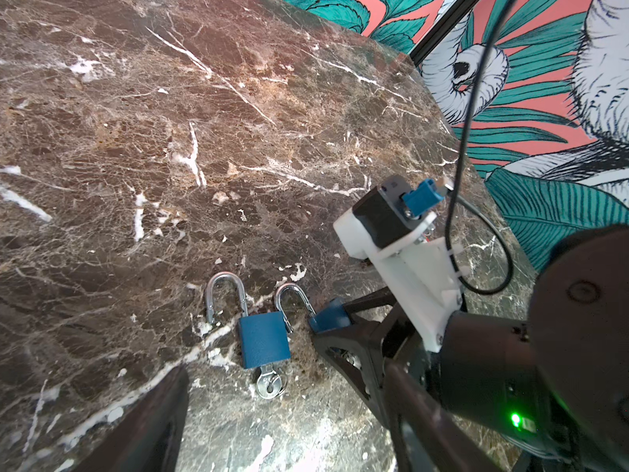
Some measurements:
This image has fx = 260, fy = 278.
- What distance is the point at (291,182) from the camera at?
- ~30.1 centimetres.
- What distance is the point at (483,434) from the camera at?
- ~32.0 centimetres.
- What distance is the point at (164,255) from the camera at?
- ~19.3 centimetres.
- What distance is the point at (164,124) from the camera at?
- ~23.5 centimetres.
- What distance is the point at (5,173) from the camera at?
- ~15.3 centimetres.
